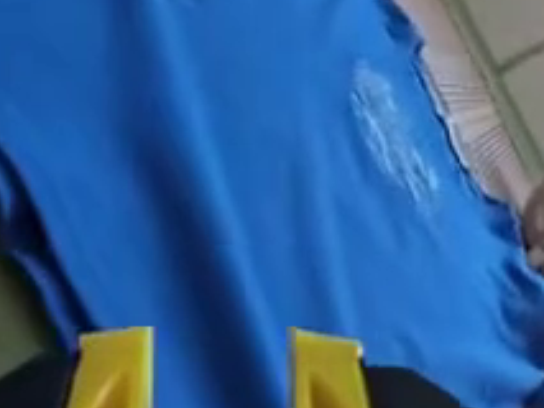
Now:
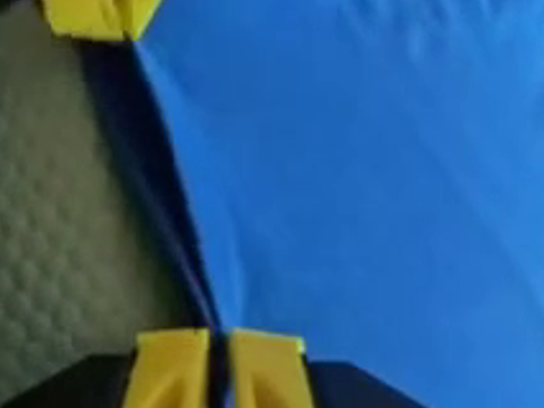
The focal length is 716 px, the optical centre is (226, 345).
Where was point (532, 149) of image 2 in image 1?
[304, 58]
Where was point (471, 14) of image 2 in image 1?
out of view
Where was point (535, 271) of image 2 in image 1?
[318, 163]
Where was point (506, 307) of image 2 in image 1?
[288, 196]
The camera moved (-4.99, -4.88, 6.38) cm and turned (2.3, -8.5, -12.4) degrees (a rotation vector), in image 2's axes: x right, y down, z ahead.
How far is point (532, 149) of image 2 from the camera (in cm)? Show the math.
Same point in image 1: (304, 58)
Lens distortion: too large to triangulate
Depth by eye: about 66.0 cm
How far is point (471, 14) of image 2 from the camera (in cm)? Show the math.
Same point in image 1: out of view, so can't triangulate
Depth by eye: about 60.2 cm
